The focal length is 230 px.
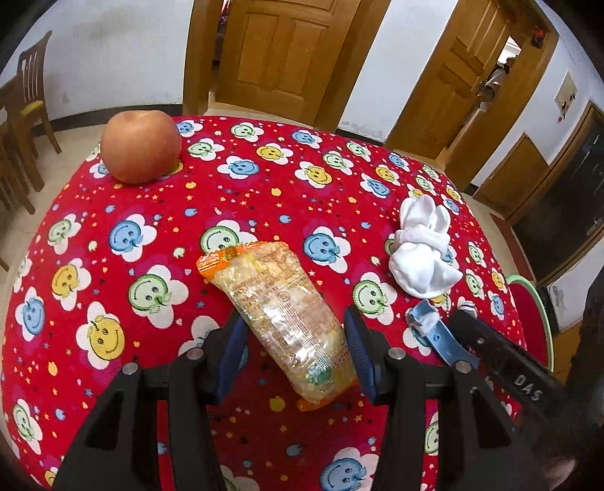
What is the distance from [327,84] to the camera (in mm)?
1202

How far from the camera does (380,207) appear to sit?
222 millimetres

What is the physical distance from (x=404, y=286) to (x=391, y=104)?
1.437 m

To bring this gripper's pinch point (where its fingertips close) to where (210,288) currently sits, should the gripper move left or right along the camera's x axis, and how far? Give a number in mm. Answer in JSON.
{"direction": "left", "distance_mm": 53}

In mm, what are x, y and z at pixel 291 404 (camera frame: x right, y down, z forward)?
(-4, 84, 107)

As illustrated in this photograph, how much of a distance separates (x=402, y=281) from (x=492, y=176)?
7.516ft

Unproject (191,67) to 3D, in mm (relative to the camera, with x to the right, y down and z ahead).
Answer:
(-607, -1029, 900)

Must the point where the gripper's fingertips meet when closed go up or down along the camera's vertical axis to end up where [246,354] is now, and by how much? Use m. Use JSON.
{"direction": "down", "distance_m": 0.023}

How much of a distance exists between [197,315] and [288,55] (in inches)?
63.10

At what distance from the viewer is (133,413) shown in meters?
0.041

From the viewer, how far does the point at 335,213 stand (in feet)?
0.653

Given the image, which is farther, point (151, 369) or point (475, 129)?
point (475, 129)

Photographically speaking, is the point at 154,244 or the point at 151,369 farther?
the point at 154,244

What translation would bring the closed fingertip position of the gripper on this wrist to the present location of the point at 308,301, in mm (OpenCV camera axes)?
(5, -10, -17)

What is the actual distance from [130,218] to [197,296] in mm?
85

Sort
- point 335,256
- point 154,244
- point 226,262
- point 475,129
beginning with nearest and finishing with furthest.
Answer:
point 226,262 < point 154,244 < point 335,256 < point 475,129

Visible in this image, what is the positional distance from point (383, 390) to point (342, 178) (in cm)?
21.1

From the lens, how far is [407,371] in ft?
0.211

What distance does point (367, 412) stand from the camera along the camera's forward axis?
0.111 m

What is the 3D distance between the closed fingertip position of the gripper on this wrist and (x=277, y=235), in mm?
62

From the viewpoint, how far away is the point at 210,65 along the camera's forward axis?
103.1cm

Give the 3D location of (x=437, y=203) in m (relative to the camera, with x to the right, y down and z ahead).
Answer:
(0.189, -0.064, 0.273)

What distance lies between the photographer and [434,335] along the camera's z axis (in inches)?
5.75

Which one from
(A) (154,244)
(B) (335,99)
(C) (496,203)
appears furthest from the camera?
(C) (496,203)

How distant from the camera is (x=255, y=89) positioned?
1.314 m

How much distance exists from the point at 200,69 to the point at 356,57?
883mm

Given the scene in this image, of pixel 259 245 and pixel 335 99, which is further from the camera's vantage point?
pixel 335 99
